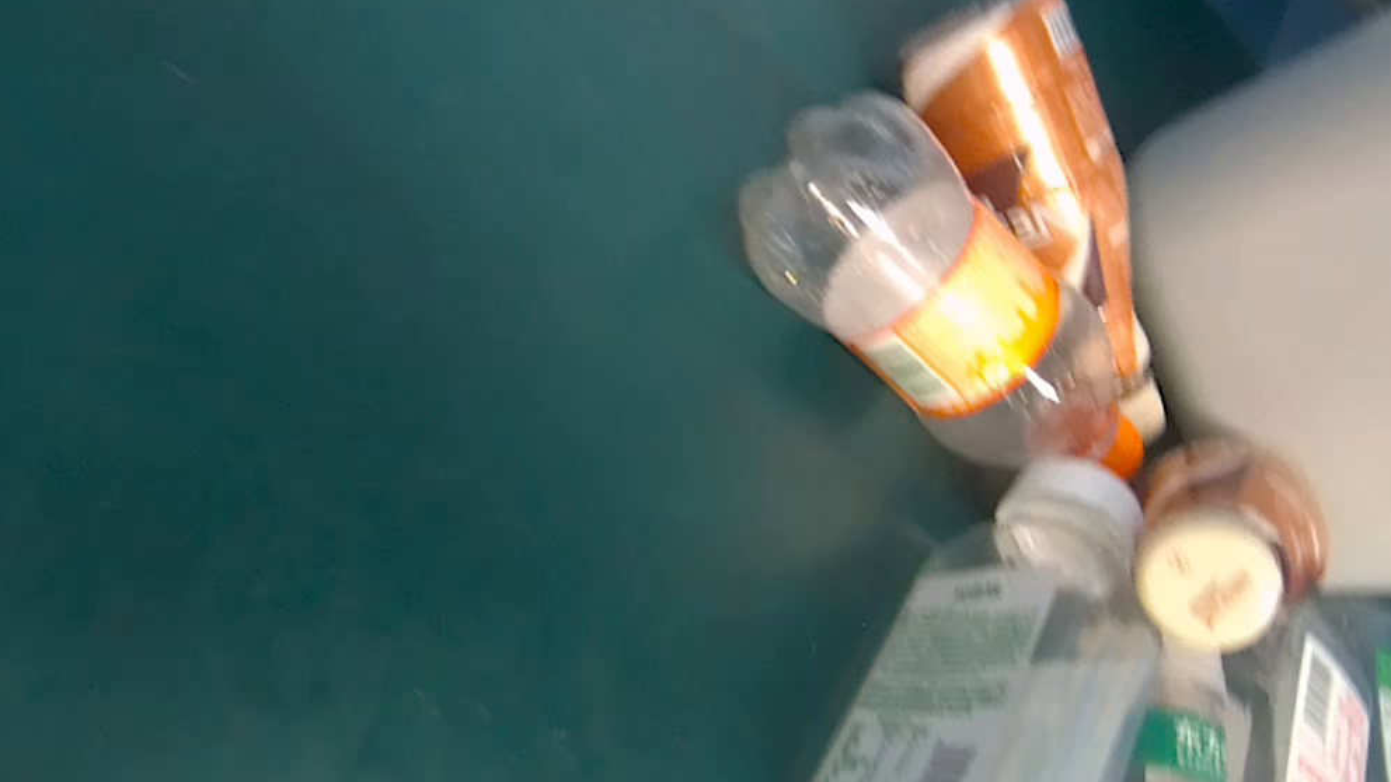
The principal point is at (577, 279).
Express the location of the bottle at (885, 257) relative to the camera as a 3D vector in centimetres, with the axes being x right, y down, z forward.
(9.1, -2.6, 26.6)

